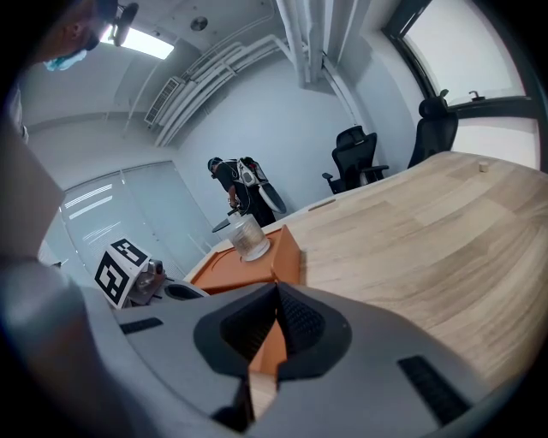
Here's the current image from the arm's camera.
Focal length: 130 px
how far pixel [318, 193] from the orange box at pixel [288, 256]
Report lengths in m. No need to be exact.
about 1.9 metres

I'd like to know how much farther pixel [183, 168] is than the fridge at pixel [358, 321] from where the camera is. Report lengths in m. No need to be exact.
no fridge in this image

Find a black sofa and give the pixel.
not in view

